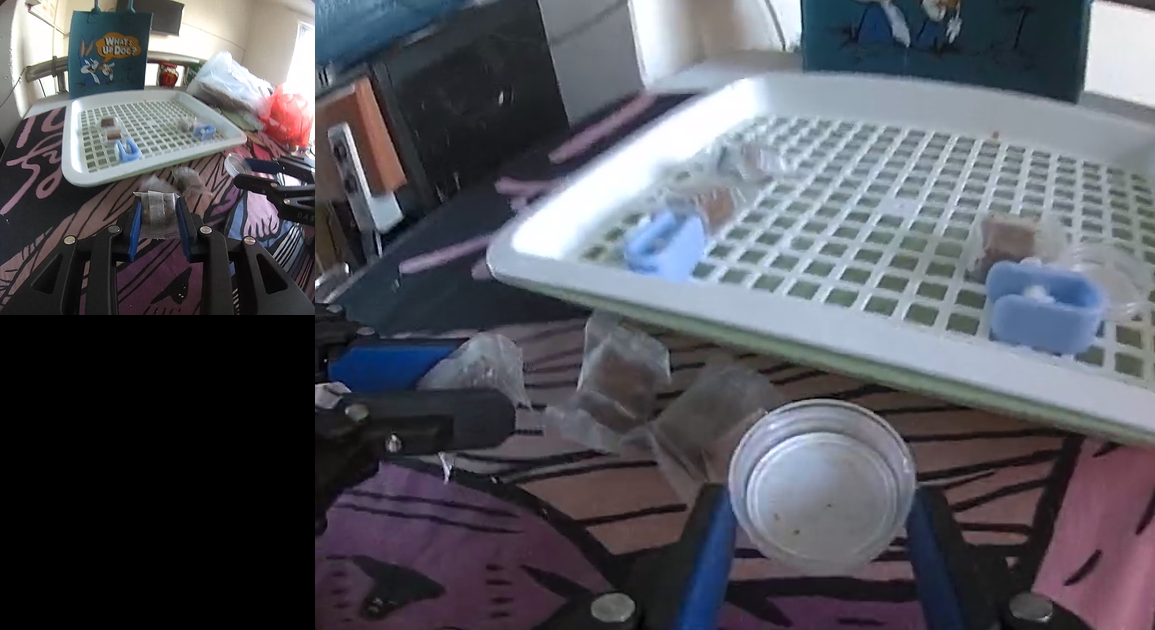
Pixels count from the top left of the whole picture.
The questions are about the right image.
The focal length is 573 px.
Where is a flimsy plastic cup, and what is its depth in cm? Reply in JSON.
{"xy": [823, 482], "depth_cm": 12.4}
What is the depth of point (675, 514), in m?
0.17
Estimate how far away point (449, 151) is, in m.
0.41
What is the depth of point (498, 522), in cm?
16.2
